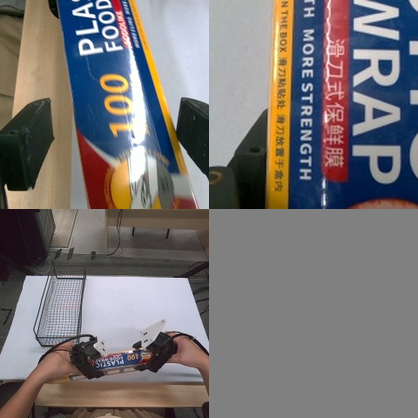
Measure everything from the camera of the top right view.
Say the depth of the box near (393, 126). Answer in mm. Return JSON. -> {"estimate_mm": 66}
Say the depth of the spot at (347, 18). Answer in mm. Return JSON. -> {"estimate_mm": 71}
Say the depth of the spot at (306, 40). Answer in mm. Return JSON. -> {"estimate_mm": 73}
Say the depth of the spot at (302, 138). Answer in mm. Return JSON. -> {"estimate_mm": 69}
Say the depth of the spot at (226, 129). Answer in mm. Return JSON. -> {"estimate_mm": 163}
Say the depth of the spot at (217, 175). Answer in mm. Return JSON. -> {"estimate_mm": 75}
